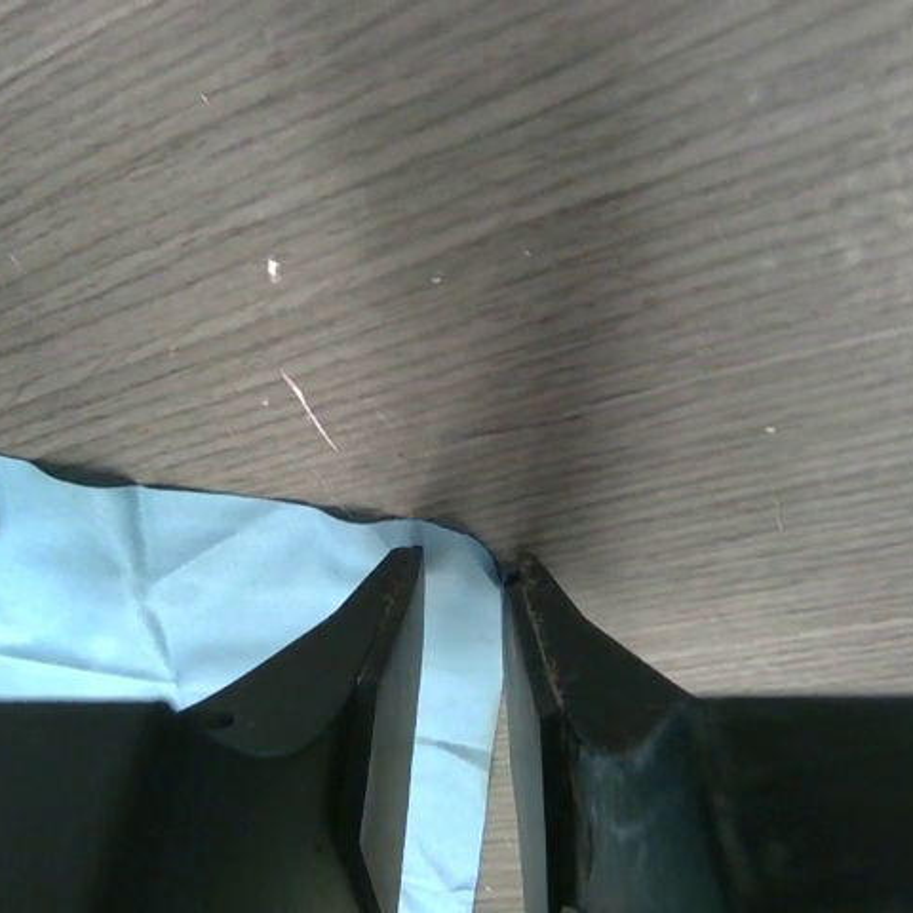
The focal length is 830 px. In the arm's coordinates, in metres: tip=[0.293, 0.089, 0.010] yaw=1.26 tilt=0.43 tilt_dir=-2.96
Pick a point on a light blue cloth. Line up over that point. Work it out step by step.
Light blue cloth: pixel (137, 590)
Spot straight below the gripper: (459, 559)
Offset right in the image: about -0.070 m
Offset up in the image: about -0.018 m
Image right, in the arm's axes = (cos(yaw), sin(yaw)) = (cos(1.26), sin(1.26)) = (0.306, 0.952)
Image up, in the arm's axes = (-sin(yaw), cos(yaw)) = (-0.952, 0.306)
Move = offset right * image right + offset up * image up = -0.070 * (0.306, 0.952) + (-0.018) * (-0.952, 0.306) = (-0.004, -0.072) m
Goal = tip + move = (0.293, 0.089) + (-0.004, -0.072) = (0.289, 0.017) m
Distance to move = sqrt((-0.004)^2 + (-0.072)^2) = 0.072 m
Lined up to begin with (within 0.02 m)? 0.072 >= 0.02, so no
